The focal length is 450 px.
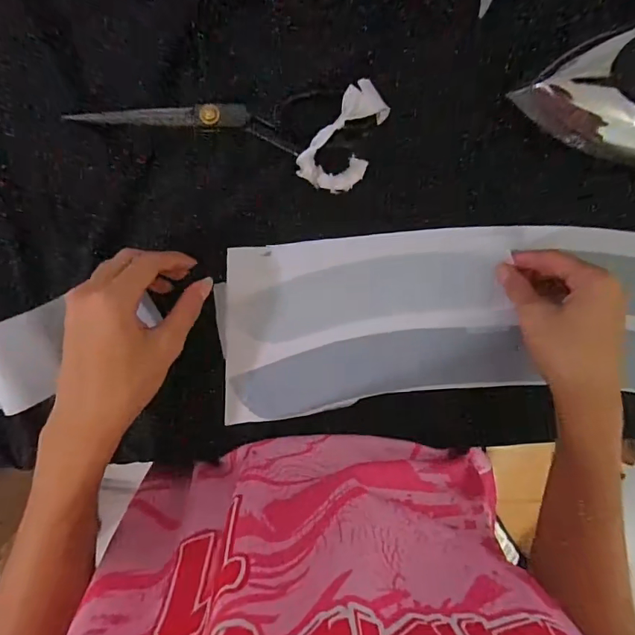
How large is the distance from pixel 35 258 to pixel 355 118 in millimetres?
288

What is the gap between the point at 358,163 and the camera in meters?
0.382

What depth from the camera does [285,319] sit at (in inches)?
15.15

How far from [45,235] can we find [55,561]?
0.811 ft

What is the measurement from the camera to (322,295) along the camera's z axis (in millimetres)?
389

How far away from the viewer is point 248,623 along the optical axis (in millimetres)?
198

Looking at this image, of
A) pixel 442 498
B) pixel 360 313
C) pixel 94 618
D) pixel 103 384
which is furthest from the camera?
pixel 360 313

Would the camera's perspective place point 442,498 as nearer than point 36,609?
No

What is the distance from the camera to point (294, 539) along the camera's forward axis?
0.261 meters

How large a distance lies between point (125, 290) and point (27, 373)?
13.5 cm

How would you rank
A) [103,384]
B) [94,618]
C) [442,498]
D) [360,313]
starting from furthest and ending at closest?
1. [360,313]
2. [442,498]
3. [103,384]
4. [94,618]

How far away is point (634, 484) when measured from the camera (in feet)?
2.409

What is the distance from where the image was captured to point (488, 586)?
0.809 feet

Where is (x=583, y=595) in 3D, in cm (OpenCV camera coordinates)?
(17.4, 18.2, 29.5)

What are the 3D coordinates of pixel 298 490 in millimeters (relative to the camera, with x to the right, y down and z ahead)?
(-14, 126, 326)

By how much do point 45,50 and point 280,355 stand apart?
1.010 ft

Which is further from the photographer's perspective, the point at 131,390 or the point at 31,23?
the point at 31,23

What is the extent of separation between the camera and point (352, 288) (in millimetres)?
390

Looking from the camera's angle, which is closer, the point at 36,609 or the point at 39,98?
the point at 36,609

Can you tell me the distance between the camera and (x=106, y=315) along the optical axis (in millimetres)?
276

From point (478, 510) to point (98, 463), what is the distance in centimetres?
28.5

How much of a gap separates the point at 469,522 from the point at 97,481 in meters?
0.272

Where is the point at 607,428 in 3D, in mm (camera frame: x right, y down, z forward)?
(198, 76, 307)
